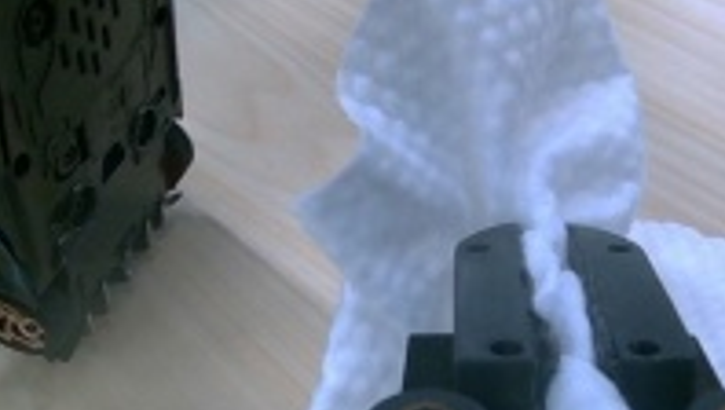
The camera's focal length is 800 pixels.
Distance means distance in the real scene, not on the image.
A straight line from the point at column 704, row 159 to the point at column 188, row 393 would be 0.141 m long.
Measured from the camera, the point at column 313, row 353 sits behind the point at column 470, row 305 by 0.107 m.
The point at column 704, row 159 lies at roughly 0.198 m from the camera.
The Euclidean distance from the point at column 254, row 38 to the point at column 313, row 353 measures 0.135 m.
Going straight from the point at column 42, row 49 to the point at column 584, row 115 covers 0.094 m.
